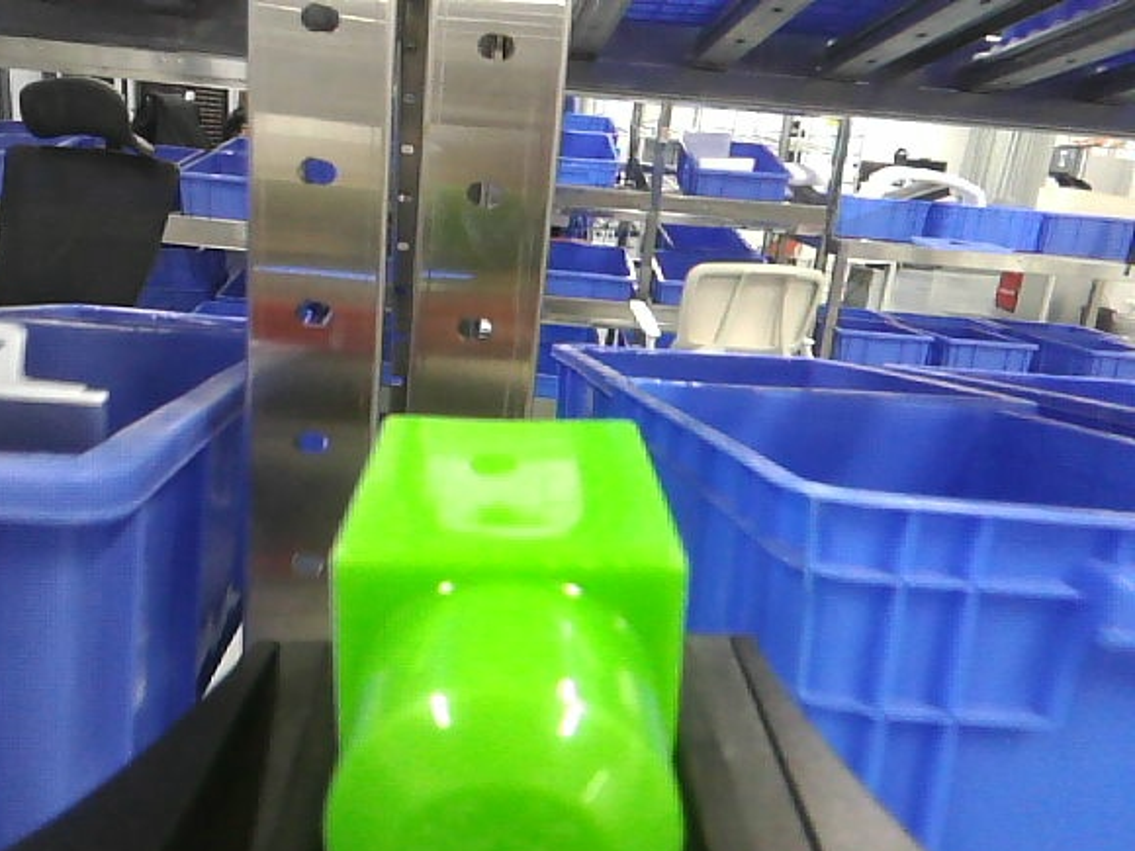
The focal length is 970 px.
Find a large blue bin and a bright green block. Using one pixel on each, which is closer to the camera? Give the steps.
Large blue bin: at (67, 585), depth: about 26.0 cm
Bright green block: at (511, 566), depth: about 8.9 cm
Comparison: 8.9 < 26.0
Closer to the camera: bright green block
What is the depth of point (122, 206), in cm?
231.3
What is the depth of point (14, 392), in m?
0.264
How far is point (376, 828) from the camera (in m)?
0.079
